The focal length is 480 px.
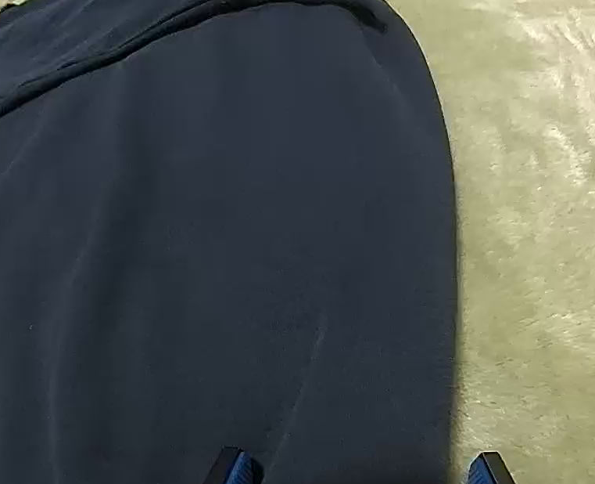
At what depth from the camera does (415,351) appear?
11.9 cm

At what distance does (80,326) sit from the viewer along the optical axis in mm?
146

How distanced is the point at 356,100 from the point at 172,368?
0.11m

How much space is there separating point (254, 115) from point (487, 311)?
0.377 feet

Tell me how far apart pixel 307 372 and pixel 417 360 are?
29 millimetres

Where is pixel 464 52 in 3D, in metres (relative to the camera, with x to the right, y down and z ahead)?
(0.071, -0.088, 0.197)

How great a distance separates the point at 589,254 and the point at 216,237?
4.64 inches

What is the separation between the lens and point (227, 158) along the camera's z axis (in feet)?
0.58

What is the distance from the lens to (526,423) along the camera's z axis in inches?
4.13

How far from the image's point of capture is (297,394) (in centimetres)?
12.1

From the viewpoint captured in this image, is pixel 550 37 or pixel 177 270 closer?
pixel 177 270

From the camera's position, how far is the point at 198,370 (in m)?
0.13

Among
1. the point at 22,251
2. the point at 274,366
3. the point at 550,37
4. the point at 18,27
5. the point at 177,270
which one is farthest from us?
the point at 18,27

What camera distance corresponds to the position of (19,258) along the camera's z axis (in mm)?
176

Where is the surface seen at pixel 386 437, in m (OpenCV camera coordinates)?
(0.021, 0.046, 0.107)

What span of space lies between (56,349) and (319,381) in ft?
0.30

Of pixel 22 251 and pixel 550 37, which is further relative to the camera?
pixel 550 37

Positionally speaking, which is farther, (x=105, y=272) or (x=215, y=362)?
(x=105, y=272)

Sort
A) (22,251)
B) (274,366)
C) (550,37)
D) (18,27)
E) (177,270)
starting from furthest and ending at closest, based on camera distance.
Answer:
(18,27), (550,37), (22,251), (177,270), (274,366)

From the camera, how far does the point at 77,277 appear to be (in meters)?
0.16

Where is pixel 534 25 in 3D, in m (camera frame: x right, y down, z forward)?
(0.113, -0.116, 0.207)

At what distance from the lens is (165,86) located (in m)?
0.22
